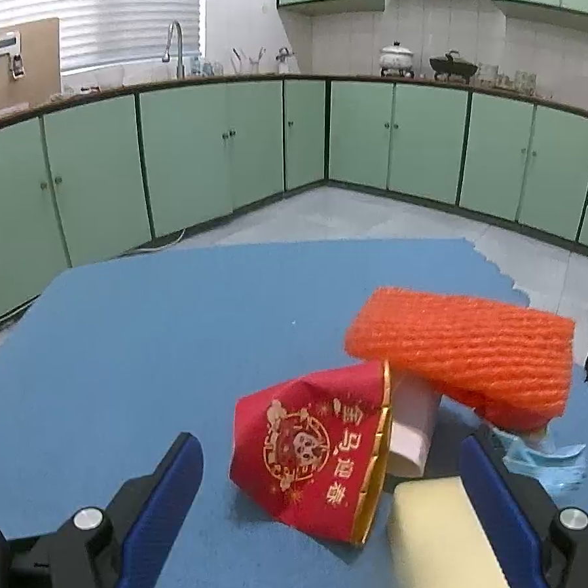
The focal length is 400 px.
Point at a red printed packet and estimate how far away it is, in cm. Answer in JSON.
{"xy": [316, 452], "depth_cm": 20.7}
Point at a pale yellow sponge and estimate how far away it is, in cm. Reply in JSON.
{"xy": [453, 569], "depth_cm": 14.6}
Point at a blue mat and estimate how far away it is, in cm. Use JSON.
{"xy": [146, 367], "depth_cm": 30.4}
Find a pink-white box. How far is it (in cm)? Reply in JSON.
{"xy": [410, 432], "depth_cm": 21.9}
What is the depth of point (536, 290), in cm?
150.7
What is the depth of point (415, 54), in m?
2.274
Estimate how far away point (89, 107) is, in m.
1.159
